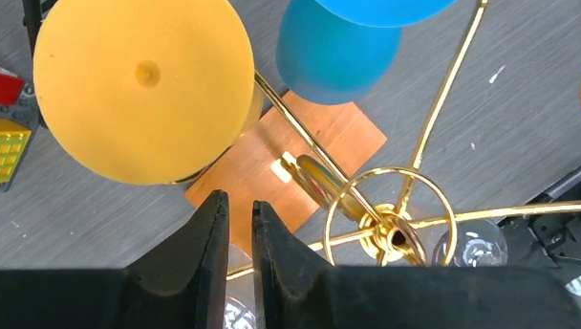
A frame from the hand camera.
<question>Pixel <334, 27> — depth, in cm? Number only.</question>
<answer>22.7</answer>
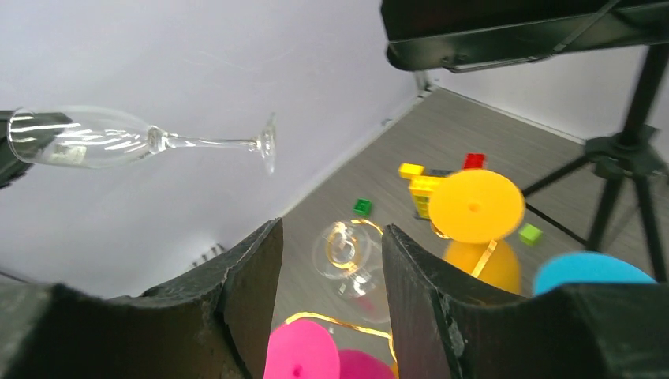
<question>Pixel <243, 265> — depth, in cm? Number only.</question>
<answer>9.3</answer>
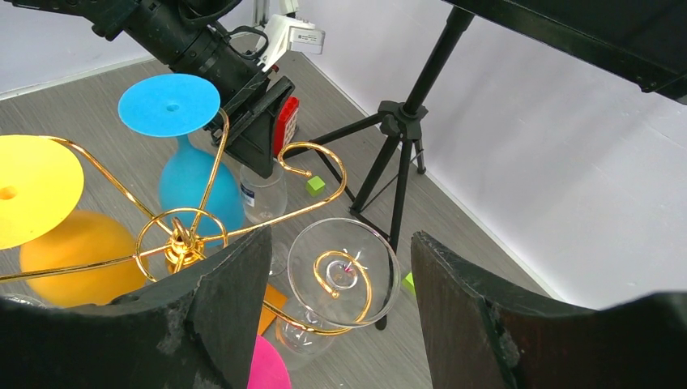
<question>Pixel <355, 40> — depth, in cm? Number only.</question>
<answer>75.8</answer>
